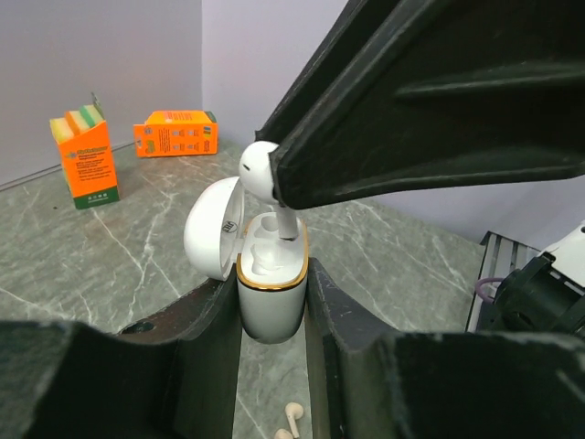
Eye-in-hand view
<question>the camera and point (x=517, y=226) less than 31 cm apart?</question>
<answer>no</answer>
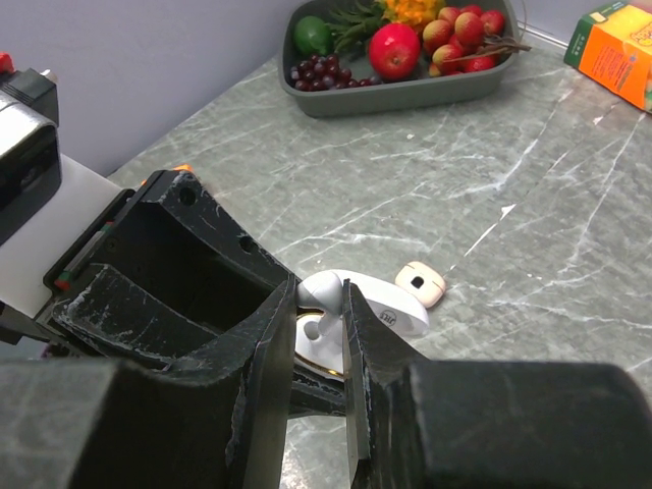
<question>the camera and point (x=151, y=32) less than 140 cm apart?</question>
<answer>yes</answer>
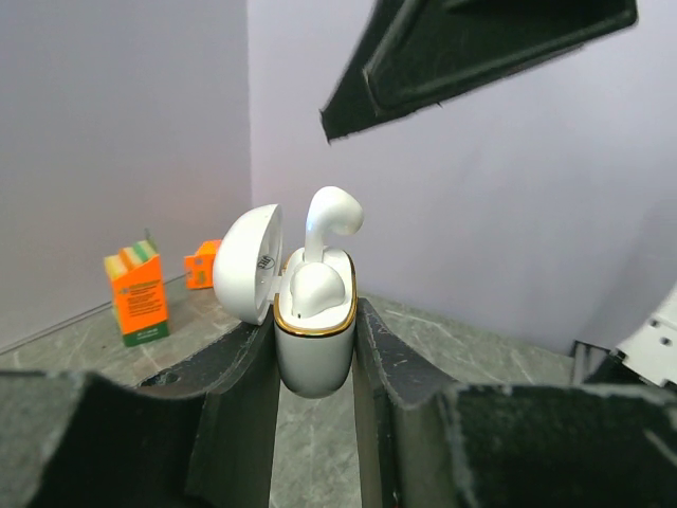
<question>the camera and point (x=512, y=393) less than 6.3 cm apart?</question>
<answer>yes</answer>
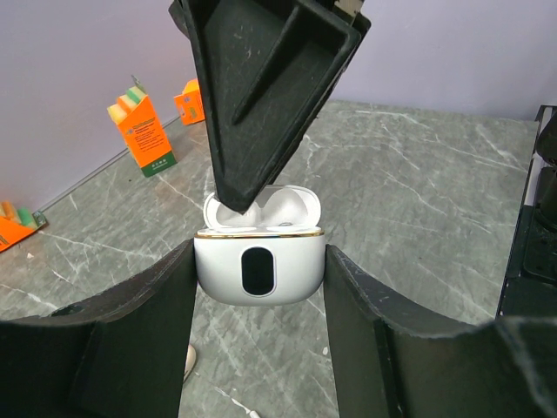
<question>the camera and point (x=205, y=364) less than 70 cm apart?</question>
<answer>yes</answer>
